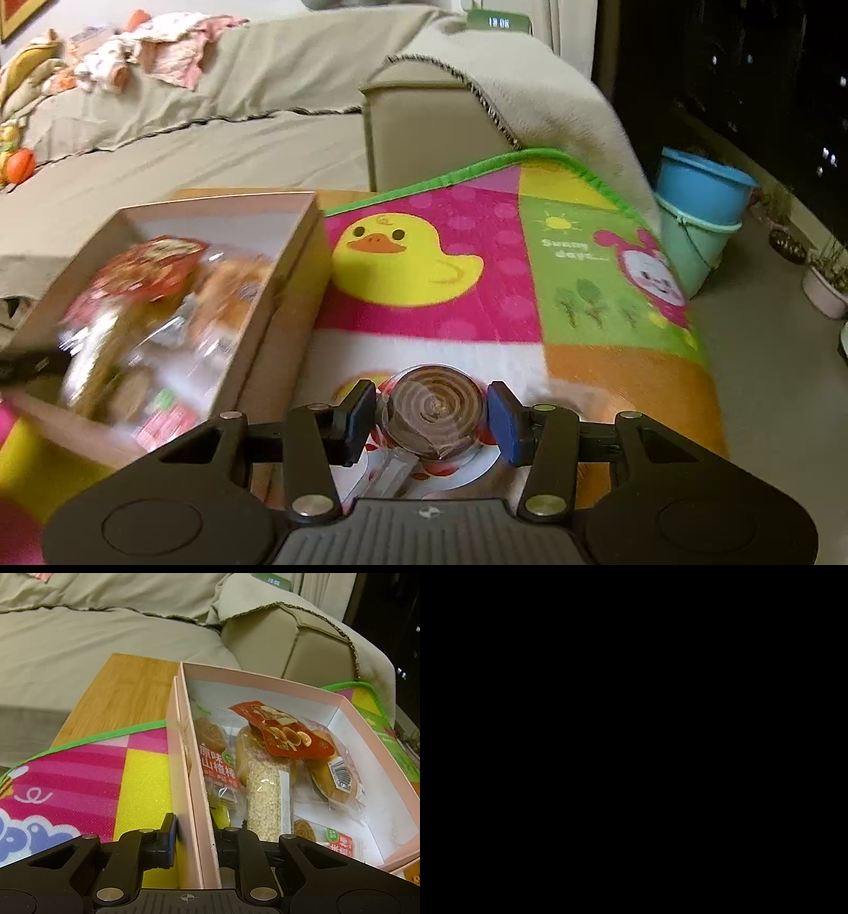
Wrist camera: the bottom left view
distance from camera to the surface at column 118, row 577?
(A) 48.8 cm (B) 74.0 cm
B

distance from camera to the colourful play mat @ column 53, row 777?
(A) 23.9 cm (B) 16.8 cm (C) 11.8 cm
B

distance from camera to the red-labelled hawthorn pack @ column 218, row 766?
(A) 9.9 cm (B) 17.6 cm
B

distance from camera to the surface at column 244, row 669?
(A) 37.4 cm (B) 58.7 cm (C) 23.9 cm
B

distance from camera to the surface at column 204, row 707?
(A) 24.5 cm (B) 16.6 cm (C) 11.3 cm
A

